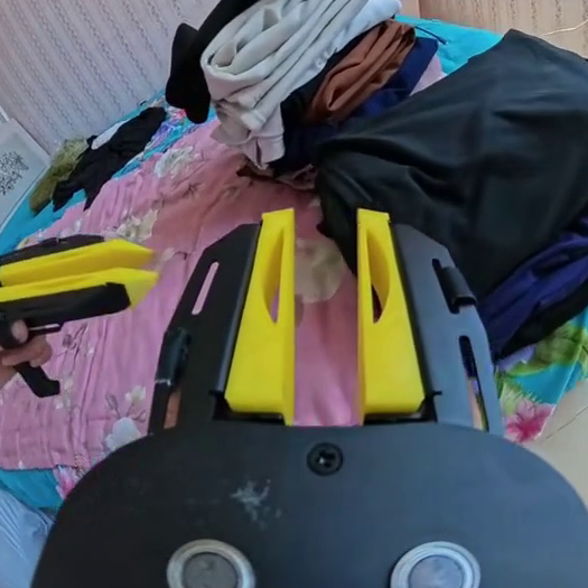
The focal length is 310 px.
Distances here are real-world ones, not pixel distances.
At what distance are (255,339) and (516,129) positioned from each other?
0.277m

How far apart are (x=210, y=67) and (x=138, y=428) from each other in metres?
0.421

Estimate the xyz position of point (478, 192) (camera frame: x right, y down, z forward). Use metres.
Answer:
(0.150, -0.076, 0.216)

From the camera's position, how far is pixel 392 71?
365 mm

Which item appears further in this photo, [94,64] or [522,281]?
[94,64]

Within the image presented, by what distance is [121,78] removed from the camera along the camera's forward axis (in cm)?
149.6

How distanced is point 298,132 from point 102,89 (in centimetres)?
200.2

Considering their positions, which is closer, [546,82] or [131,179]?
[546,82]

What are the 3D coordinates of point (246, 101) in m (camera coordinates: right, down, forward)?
(-0.058, -0.213, 0.308)

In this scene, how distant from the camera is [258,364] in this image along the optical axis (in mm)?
73

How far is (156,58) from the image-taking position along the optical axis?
1444mm

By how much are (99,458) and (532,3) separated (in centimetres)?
177.0

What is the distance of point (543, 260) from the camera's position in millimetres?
190

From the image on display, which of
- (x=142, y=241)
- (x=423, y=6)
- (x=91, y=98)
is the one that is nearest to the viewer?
(x=142, y=241)

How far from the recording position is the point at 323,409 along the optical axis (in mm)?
293

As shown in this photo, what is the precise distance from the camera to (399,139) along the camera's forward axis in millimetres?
260

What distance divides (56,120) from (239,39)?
88.09 inches

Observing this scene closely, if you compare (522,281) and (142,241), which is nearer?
(522,281)

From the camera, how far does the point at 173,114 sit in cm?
107.3

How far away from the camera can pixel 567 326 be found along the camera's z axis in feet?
0.743

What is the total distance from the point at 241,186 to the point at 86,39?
6.091 ft

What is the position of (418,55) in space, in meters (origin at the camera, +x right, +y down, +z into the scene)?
(0.196, -0.370, 0.373)

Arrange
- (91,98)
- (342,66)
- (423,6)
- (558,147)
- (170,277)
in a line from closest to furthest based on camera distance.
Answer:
(558,147) → (342,66) → (170,277) → (423,6) → (91,98)
